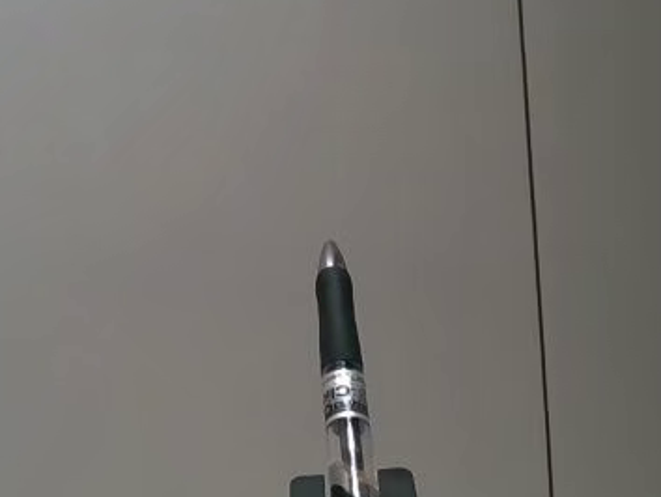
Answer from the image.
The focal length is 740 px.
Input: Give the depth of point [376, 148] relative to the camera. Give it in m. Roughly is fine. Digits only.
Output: 0.43
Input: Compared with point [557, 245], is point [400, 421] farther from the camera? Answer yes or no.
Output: No.
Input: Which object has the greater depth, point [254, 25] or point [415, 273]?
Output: point [415, 273]
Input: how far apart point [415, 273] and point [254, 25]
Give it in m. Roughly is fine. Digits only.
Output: 0.17
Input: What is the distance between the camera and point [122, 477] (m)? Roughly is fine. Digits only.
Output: 0.33
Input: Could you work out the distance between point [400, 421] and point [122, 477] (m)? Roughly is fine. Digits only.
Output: 0.18
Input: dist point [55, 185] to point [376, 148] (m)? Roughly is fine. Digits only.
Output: 0.19
